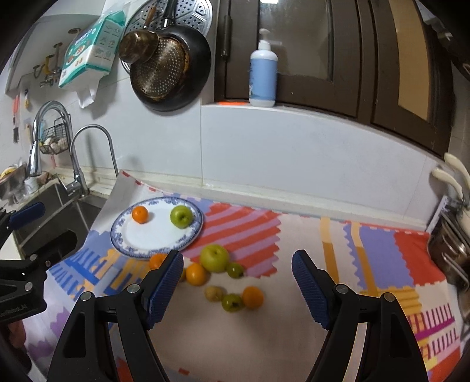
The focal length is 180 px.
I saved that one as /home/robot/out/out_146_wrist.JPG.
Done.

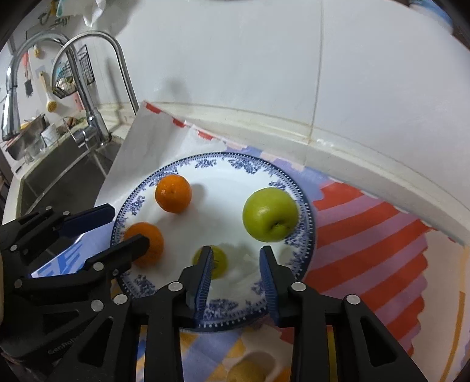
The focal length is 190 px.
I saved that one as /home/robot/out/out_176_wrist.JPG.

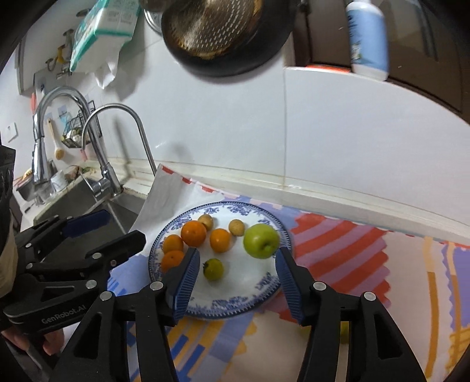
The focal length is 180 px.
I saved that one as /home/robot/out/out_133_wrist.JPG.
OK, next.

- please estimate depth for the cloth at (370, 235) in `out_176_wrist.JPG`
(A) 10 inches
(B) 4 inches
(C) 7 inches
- (C)
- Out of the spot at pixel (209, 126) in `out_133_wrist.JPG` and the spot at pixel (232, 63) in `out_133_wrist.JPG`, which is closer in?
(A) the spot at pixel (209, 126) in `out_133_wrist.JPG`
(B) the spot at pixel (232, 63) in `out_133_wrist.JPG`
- (B)
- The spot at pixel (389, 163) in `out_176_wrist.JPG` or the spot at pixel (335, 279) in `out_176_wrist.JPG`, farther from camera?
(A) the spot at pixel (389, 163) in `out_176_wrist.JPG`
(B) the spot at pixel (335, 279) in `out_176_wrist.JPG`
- (A)
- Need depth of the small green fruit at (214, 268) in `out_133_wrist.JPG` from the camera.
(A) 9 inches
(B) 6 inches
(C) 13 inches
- (A)
